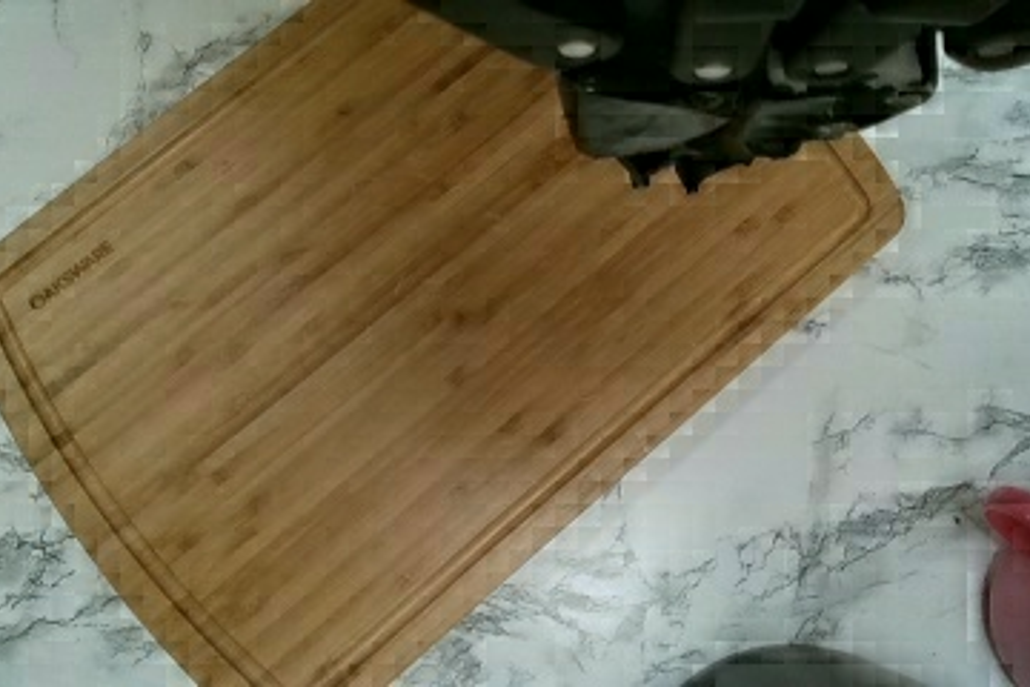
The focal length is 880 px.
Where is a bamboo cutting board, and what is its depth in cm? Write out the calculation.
Position in the image: (393, 356)
Edges: (224, 69), (600, 493)
Size in the image = sqrt((600 - 224)^2 + (493 - 69)^2) = 567 px
Actual size: about 29.7 cm
Depth = focal length * actual size / size in the image = 880 * 29.7 / 567 = 46.1 cm
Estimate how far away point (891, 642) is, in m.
0.412
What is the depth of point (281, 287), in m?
0.444
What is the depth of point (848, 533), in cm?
42.2
